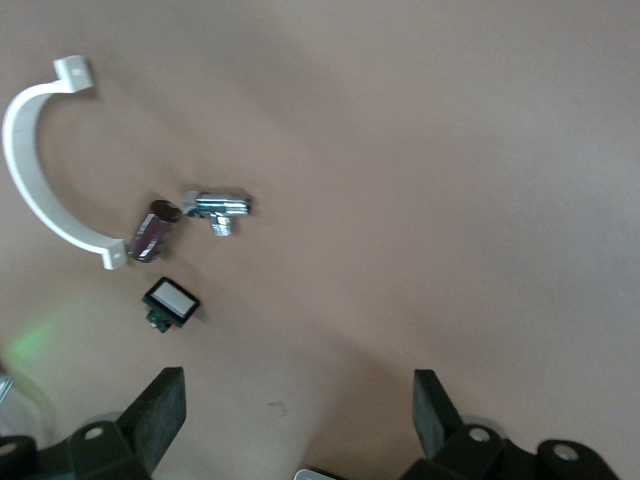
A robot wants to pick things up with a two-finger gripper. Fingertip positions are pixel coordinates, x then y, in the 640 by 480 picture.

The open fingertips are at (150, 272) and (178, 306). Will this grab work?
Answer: No

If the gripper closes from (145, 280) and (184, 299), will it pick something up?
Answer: No

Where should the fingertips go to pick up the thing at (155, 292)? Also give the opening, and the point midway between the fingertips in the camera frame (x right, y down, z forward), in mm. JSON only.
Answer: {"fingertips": [[153, 275], [201, 314]], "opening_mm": 65, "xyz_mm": [-155, 54, 412]}

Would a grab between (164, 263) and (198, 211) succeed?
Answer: No

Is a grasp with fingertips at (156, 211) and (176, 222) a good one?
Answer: No

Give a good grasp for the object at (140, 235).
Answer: [[138, 216], [180, 243]]

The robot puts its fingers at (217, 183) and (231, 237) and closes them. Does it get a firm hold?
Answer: Yes

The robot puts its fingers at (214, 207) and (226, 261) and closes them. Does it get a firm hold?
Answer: No

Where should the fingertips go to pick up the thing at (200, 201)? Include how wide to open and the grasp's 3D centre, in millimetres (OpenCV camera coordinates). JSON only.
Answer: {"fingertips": [[215, 182], [223, 238]], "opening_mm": 56, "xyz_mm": [-96, -30, 360]}

